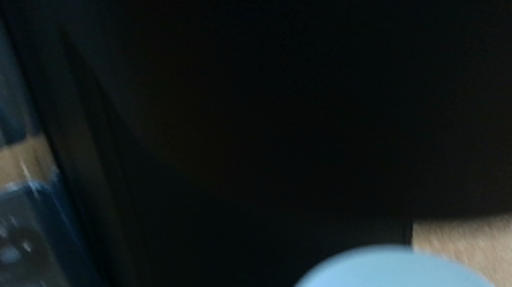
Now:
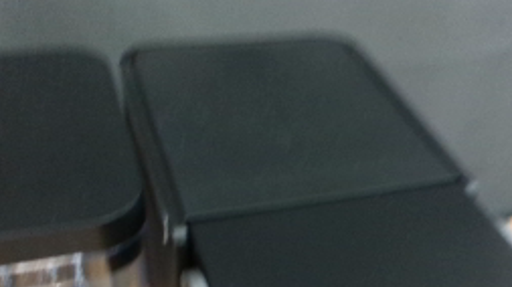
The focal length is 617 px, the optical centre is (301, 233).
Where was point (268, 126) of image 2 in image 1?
out of view
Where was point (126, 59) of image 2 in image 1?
out of view
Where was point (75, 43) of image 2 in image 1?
out of view
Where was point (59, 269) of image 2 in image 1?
out of view
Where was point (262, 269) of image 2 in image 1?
out of view
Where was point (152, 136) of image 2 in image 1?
out of view
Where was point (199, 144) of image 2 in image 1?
out of view
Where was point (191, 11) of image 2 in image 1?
out of view
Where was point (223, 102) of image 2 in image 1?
out of view
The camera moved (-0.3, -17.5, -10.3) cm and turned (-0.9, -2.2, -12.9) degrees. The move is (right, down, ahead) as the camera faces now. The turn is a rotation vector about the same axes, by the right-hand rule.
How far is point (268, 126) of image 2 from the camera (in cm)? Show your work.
Match in image 1: out of view, so can't triangulate
Depth by eye ~ 25.7 cm
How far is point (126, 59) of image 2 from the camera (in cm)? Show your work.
Match in image 1: out of view, so can't triangulate
Depth by eye ~ 28.3 cm
